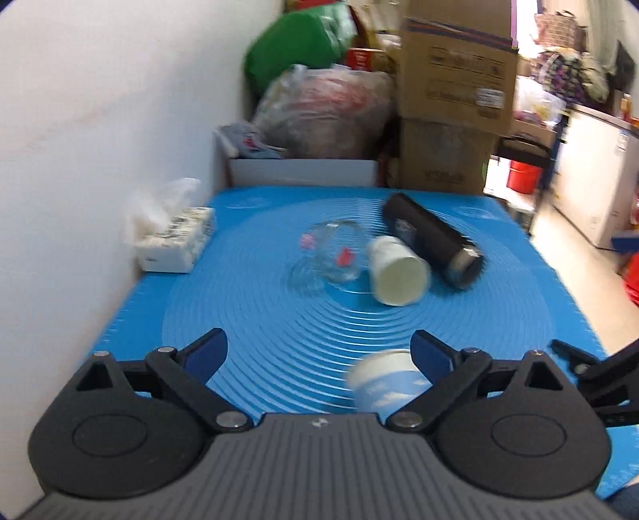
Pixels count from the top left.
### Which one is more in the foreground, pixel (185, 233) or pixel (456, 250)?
pixel (456, 250)

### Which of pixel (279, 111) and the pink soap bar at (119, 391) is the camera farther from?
I'd need a view that shows the pink soap bar, and this one doesn't.

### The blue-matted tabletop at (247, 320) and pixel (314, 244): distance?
approximately 12.2 cm

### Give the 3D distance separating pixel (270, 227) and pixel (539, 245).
approximately 153.4 cm

